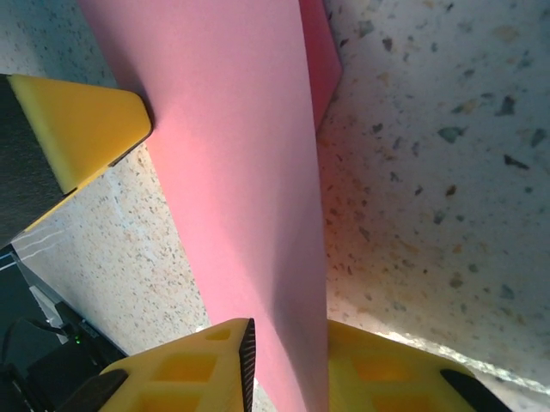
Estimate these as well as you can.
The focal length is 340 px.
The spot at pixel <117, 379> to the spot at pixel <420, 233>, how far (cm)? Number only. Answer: 6.9
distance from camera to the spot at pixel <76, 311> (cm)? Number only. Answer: 42.0
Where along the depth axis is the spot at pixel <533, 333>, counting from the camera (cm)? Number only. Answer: 7.1
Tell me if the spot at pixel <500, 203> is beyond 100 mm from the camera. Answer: no
